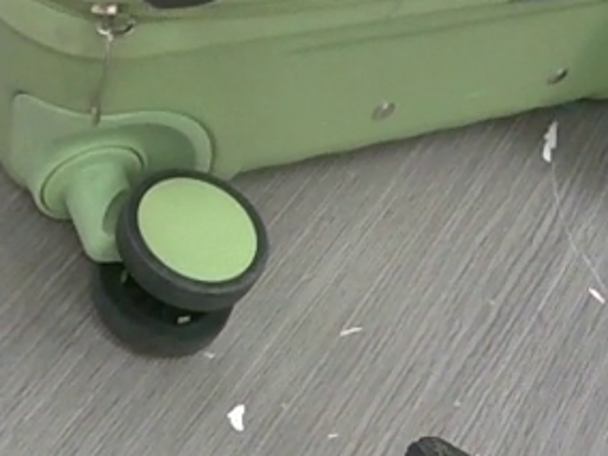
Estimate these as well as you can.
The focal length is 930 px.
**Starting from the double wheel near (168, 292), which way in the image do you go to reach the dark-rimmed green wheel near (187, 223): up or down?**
up

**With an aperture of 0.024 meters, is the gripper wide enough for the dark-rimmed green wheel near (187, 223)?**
nope

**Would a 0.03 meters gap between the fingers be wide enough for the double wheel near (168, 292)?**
nope

